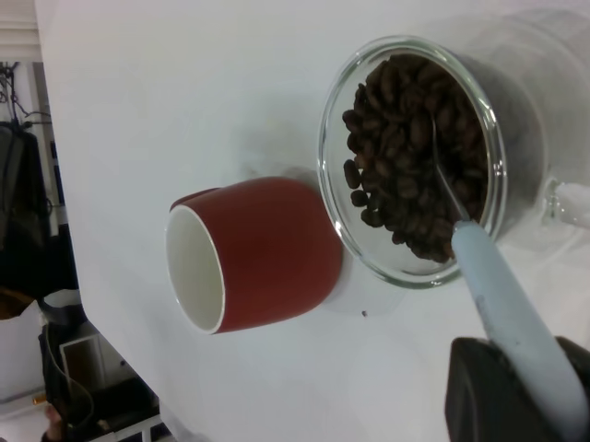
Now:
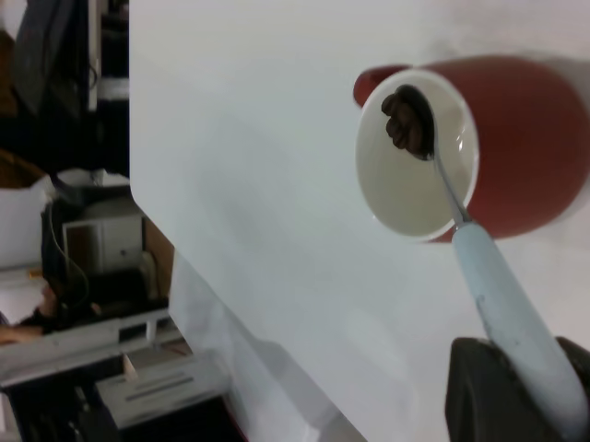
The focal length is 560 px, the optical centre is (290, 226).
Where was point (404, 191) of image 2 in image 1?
[211, 293]
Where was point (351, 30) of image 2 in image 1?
[195, 159]
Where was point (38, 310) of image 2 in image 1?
[45, 436]
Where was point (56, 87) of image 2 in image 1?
[19, 222]
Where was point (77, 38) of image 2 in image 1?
[33, 175]
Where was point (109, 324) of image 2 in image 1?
[106, 438]
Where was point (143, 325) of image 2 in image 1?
[138, 434]
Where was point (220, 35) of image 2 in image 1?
[118, 169]
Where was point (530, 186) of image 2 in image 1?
[280, 278]
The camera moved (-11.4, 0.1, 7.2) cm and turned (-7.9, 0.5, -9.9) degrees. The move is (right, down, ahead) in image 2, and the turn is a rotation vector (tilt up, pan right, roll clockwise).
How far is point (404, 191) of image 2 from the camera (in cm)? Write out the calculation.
Same point in image 1: (211, 293)
Lens distortion: small
With the camera's turn undone = (211, 293) rotated by (7.9, -0.5, 9.9) degrees = (203, 201)
Parallax in x = 203 - 404 = -201 px
Pixels from centre = 203 - 290 = -87 px
Depth = (focal length * move right - pixels from centre * move ahead) / parallax = (560 * (-11.4) - (-87) * 7.2) / (-201) = (-6384 - (-626.4)) / (-201) = -5757.6 / (-201) = 28.6 cm
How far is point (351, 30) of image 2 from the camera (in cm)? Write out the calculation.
Same point in image 1: (195, 159)
Lens distortion: small
With the camera's turn undone = (195, 159) rotated by (7.9, -0.5, 9.9) degrees = (207, 63)
Parallax in x = 207 - 351 = -144 px
Pixels from centre = 207 - 290 = -83 px
Depth = (focal length * move right - pixels from centre * move ahead) / parallax = (560 * (-11.4) - (-83) * 7.2) / (-144) = (-6384 - (-597.6)) / (-144) = -5786.4 / (-144) = 40.2 cm
